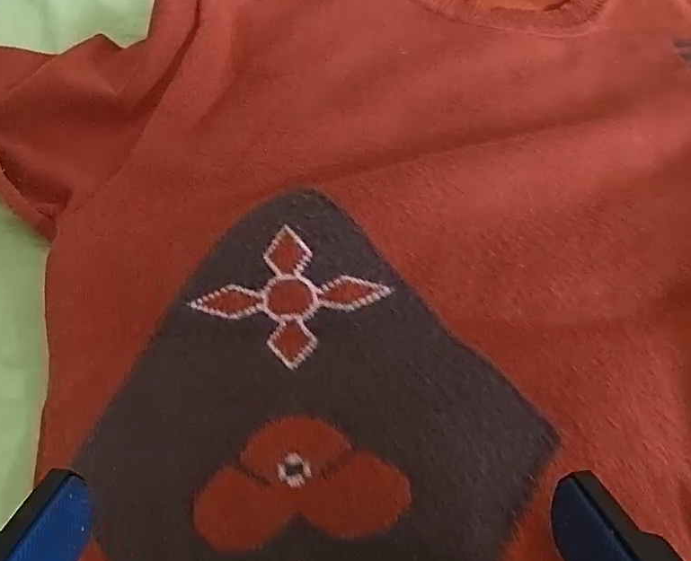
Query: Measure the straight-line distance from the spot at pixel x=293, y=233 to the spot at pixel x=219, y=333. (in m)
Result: Roughly 0.053 meters.
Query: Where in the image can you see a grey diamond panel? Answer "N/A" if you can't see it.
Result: x=305, y=475
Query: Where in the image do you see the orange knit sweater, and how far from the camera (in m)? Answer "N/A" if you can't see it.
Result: x=512, y=213, 0.237 meters
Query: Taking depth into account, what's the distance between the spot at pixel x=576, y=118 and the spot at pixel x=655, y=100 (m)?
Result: They're about 0.062 meters apart.
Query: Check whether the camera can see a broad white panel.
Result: no
